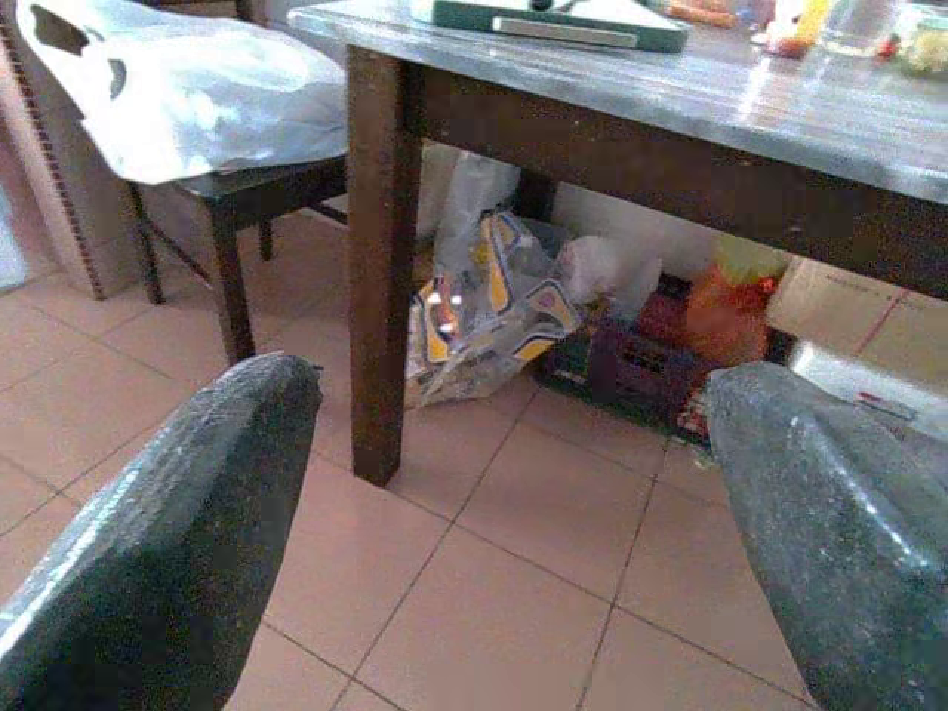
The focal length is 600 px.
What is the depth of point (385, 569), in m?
0.881
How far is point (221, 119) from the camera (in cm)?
84.8
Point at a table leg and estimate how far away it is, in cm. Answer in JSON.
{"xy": [382, 147], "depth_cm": 61.6}
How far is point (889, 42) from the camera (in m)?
0.717
